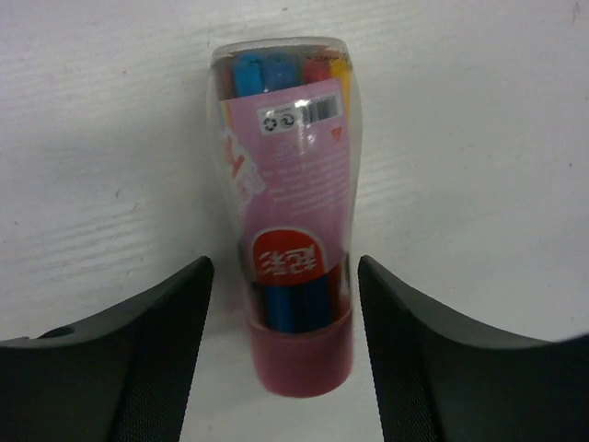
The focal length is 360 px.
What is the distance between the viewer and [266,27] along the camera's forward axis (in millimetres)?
130

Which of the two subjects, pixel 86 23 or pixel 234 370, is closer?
pixel 86 23

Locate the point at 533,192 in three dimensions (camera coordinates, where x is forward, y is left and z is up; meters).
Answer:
(0.174, -0.114, 0.015)

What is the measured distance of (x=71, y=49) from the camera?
12.0 cm

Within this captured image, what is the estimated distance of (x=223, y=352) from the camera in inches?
6.46

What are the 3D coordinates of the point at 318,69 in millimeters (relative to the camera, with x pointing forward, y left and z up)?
(100, -5, 43)

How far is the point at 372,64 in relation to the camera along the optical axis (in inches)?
5.57

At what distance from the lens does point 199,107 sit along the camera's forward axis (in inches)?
5.24

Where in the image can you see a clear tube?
[287,207]

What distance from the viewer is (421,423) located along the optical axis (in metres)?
0.076

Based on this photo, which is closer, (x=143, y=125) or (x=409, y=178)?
(x=143, y=125)

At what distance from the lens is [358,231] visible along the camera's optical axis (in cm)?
16.1

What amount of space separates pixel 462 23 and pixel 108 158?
0.149 metres

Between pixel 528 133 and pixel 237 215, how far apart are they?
141mm

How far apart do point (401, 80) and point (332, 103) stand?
2.32 inches

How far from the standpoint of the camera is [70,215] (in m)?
0.134

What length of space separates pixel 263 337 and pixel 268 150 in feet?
0.223

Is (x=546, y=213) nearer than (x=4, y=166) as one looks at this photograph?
No
